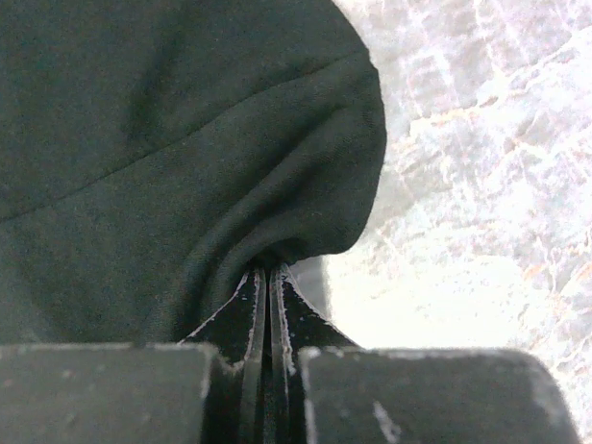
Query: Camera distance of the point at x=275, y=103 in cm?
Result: Depth: 14.5 centimetres.
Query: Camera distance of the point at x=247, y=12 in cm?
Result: Depth: 14.5 centimetres.
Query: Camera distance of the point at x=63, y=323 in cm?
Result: Depth: 14.8 centimetres.
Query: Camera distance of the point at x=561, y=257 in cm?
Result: Depth: 16.7 centimetres.
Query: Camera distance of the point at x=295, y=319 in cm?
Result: Depth: 9.2 centimetres.
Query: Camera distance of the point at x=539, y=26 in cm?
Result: Depth: 15.7 centimetres.
